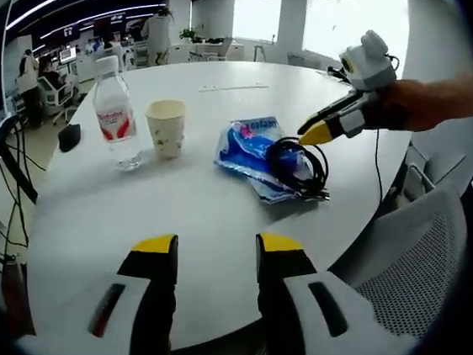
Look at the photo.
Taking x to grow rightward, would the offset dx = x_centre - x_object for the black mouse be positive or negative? Positive.
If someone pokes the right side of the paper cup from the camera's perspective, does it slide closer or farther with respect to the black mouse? Closer.
